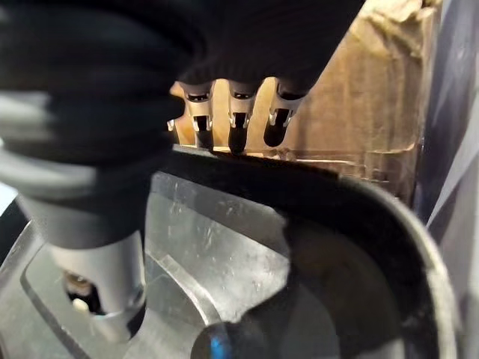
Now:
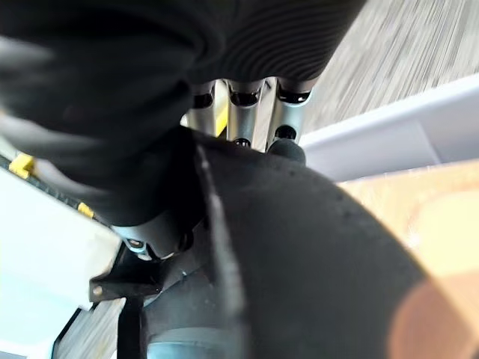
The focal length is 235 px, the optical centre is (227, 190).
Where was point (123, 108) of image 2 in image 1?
on the gripper
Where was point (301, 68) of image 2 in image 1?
on the gripper
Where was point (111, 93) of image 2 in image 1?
on the gripper
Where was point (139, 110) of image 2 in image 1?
on the gripper
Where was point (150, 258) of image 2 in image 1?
on the gripper
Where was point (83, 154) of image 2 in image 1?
on the gripper
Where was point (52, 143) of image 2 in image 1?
moved
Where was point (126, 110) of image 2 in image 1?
on the gripper
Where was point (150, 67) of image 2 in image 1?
on the gripper
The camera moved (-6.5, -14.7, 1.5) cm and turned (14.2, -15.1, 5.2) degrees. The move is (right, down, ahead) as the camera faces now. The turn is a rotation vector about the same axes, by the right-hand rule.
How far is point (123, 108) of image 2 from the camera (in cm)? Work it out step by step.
In image 1: it moves with the camera, so can't triangulate
Depth by eye ≈ 4.8 cm
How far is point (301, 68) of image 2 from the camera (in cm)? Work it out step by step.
In image 1: it moves with the camera, so can't triangulate
Depth by eye ≈ 9.4 cm
